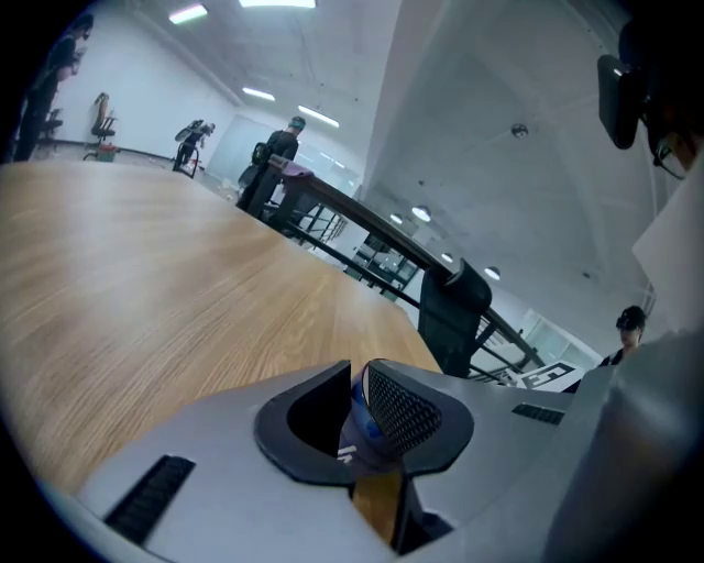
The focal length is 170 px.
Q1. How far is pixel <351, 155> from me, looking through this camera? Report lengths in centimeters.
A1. 410.9 centimeters

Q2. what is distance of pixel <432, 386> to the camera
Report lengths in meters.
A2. 0.065 meters

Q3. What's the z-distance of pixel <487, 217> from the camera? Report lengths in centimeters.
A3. 331.4 centimeters

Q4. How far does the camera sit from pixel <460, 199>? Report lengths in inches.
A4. 137.4 inches

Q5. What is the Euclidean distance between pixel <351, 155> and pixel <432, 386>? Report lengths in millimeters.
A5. 5444 millimeters

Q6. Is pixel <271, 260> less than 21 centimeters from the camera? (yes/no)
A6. no

